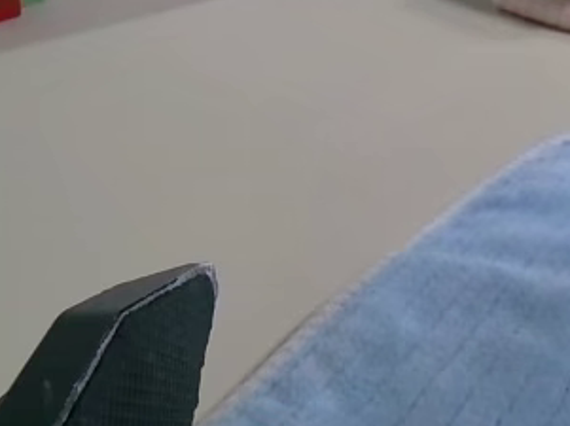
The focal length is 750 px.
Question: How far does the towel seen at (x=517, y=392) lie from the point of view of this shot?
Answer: 0.219 m

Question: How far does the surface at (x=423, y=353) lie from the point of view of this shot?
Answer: 0.237 m

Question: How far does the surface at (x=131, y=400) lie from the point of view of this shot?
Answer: 0.078 m

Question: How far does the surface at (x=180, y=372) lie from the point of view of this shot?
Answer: 0.092 m

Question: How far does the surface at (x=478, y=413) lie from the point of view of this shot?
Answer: 0.212 m

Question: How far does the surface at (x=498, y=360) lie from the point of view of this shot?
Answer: 0.232 m

